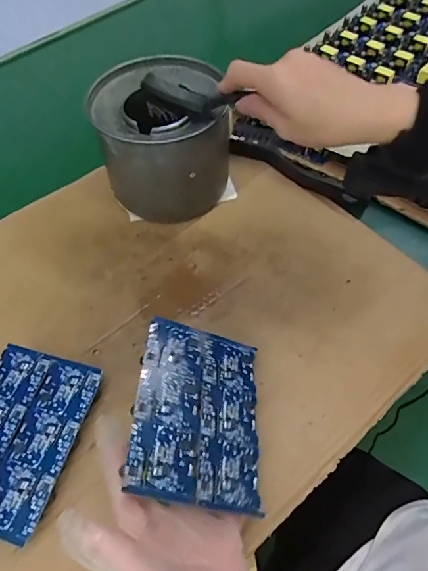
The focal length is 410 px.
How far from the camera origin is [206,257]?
0.43 meters

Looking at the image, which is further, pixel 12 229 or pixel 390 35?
pixel 390 35

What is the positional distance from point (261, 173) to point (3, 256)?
0.30 metres

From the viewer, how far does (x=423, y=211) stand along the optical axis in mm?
434

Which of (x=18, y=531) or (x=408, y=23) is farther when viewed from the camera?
(x=408, y=23)

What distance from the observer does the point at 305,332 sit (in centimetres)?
37.5

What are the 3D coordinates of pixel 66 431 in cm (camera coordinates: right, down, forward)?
(-11.7, 11.6, 32.2)

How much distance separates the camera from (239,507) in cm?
26.7

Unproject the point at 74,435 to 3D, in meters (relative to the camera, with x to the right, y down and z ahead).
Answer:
(-0.110, 0.119, 0.321)

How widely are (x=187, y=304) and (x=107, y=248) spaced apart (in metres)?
0.11

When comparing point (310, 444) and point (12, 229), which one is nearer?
point (310, 444)

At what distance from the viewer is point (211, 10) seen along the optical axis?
1.03 meters

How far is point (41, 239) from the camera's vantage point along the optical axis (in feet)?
1.44

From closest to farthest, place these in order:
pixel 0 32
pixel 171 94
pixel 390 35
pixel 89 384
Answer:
pixel 89 384 → pixel 171 94 → pixel 390 35 → pixel 0 32

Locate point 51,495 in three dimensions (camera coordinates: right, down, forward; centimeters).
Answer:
(-12.2, 15.7, 30.3)

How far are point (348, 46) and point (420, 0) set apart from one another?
0.18 meters

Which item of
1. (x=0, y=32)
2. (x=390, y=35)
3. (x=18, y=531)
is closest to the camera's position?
(x=18, y=531)

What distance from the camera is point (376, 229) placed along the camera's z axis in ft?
1.47

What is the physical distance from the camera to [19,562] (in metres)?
0.29

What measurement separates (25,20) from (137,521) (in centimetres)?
124.2

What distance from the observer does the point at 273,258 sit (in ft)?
1.40

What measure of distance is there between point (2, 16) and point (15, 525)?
1.21 meters

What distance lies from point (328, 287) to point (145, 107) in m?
0.26
